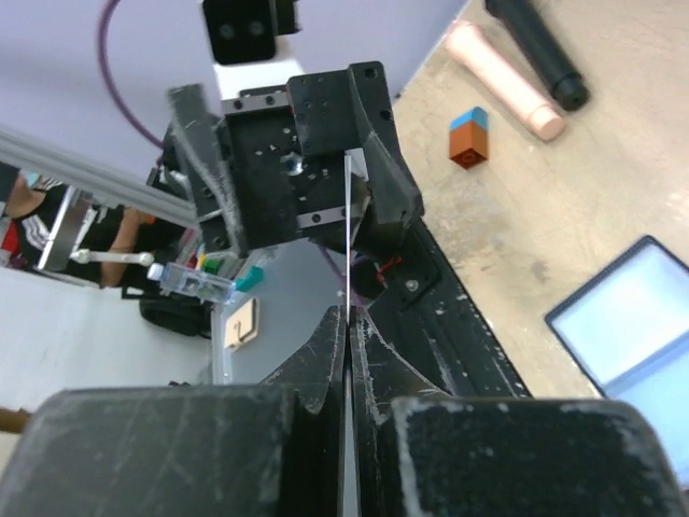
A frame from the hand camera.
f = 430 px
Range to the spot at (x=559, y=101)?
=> 396 mm
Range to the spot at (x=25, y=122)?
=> 621 mm
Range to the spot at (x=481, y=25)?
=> 550 mm
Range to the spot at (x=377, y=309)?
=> 542 mm
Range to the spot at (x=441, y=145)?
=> 546 mm
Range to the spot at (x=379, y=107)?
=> 250 mm
